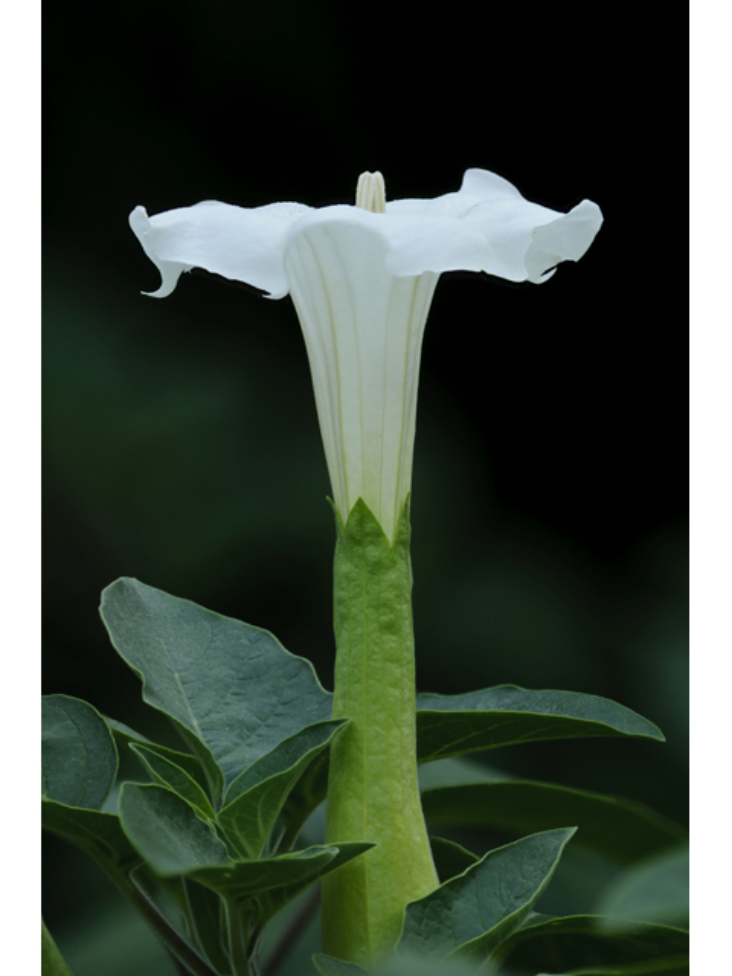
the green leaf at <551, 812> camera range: 416 millimeters
